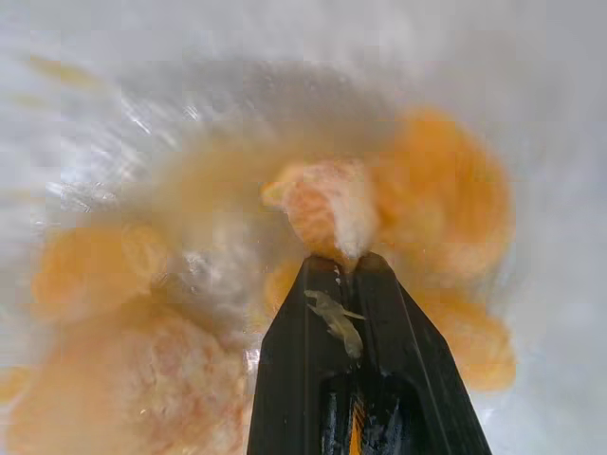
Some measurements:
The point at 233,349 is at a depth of 0.104 m.
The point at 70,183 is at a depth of 0.093 m.
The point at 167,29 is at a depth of 0.084 m.
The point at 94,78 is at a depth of 0.086 m.
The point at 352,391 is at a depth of 0.063 m.
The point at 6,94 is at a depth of 0.086 m.
